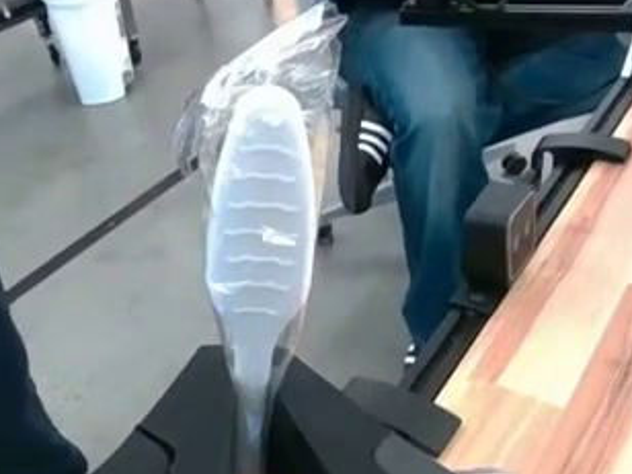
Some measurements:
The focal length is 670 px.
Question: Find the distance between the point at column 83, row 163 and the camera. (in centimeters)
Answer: About 269.6 centimeters.

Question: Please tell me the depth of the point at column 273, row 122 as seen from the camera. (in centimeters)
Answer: About 9.1 centimeters.

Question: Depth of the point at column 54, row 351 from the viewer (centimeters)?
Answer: The point at column 54, row 351 sits about 175.1 centimeters away.

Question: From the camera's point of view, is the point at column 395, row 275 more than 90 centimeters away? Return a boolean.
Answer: True

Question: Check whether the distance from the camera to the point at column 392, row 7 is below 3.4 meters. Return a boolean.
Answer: True

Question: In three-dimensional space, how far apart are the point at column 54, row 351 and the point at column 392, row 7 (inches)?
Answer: Roughly 47.9 inches.

